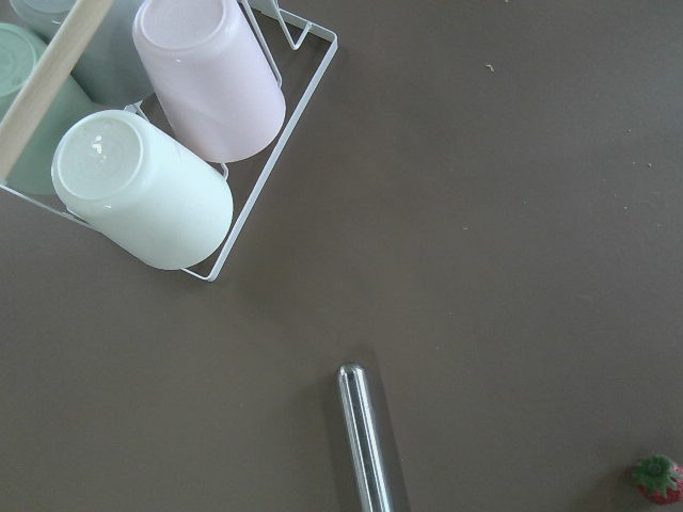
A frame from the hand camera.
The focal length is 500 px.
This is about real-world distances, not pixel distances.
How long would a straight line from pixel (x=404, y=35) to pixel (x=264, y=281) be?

0.237 metres

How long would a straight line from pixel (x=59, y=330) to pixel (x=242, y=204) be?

0.175 metres

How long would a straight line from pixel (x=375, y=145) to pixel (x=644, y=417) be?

0.289 metres

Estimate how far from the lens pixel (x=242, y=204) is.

0.401 metres

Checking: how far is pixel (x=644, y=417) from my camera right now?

0.364 metres

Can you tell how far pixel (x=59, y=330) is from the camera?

0.390 metres

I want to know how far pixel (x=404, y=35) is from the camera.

0.418 metres

